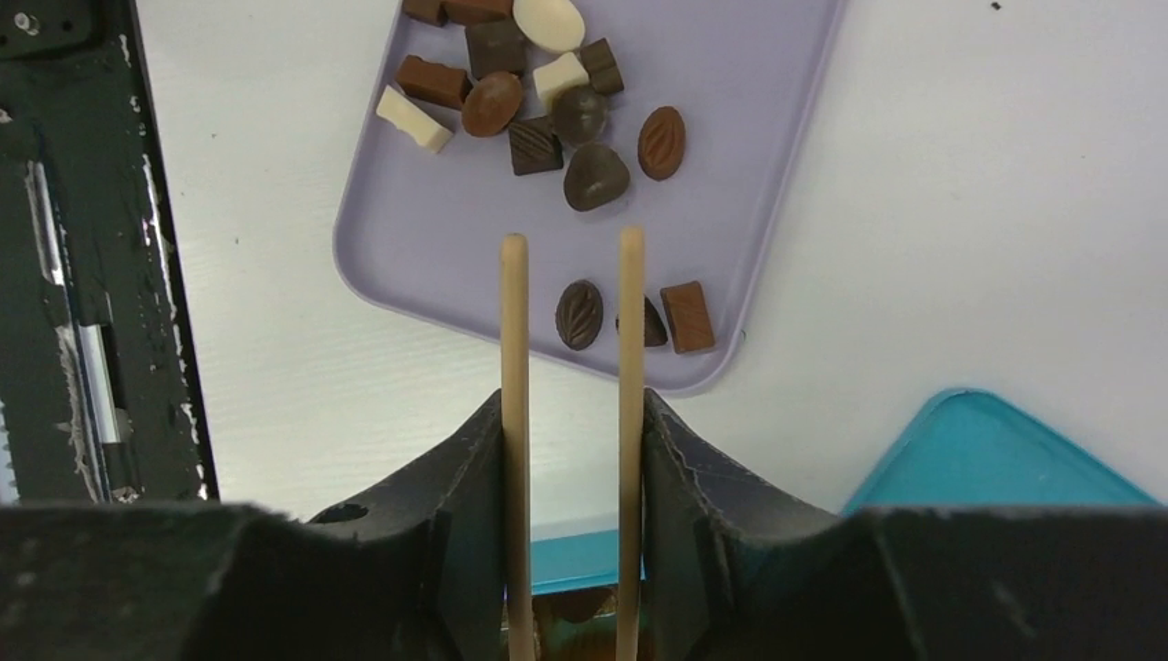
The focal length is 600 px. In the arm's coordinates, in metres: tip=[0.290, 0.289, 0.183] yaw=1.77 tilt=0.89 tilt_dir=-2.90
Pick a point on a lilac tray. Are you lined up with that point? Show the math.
Lilac tray: at (723, 58)
Spot straight below the gripper: (596, 363)
Offset right in the image ≈ 0.067 m
Offset up in the image ≈ 0.159 m
Image right, in the arm's axes = (cos(yaw), sin(yaw)) = (cos(1.77), sin(1.77)) = (-0.198, 0.980)
Image up, in the arm's axes = (-sin(yaw), cos(yaw)) = (-0.980, -0.198)
Move = offset right × image right + offset up × image up = 0.067 × (-0.198, 0.980) + 0.159 × (-0.980, -0.198) = (-0.169, 0.034) m
New position = tip + move = (0.290, 0.289) + (-0.169, 0.034) = (0.121, 0.323) m
Length of the move = √((-0.169)² + 0.034²) = 0.172 m
Lined up (within 0.02 m)? 0.172 ≥ 0.02, so no
